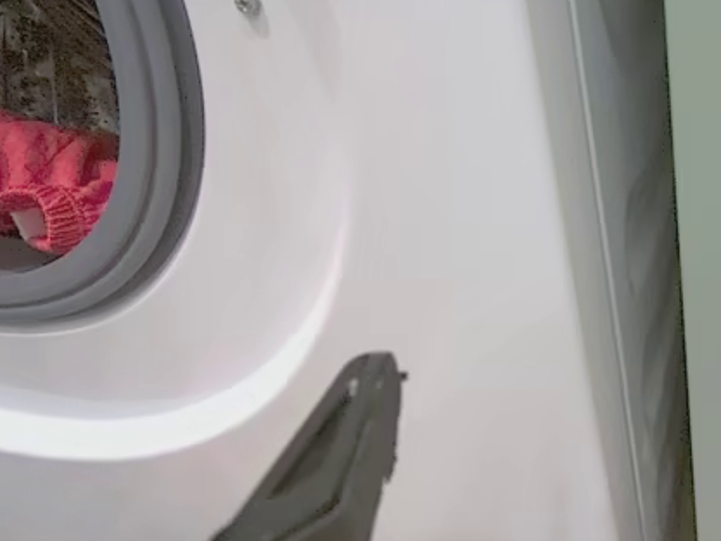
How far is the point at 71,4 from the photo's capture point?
733 millimetres

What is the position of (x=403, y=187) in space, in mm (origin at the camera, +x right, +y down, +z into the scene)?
(16, -29, 301)

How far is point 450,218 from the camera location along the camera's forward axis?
0.302m

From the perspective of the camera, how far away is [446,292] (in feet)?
1.071

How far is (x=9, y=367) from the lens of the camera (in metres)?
0.507

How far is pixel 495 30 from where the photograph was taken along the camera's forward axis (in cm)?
25.0

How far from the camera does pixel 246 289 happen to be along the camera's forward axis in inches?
15.61

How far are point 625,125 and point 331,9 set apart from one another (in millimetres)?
102

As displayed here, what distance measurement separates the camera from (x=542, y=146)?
0.887 feet

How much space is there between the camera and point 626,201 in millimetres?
290

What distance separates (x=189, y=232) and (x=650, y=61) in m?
0.215

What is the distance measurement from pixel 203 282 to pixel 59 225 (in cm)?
8.8

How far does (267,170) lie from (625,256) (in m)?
0.144

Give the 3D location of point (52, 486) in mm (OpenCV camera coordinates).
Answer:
(-170, 124, 536)

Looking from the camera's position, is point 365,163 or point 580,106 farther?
point 365,163

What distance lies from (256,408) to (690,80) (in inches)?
10.30

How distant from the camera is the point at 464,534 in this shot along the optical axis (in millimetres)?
430

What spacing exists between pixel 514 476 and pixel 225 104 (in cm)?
20.4

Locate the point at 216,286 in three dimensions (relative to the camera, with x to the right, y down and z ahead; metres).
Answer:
(-0.062, 0.007, 0.404)
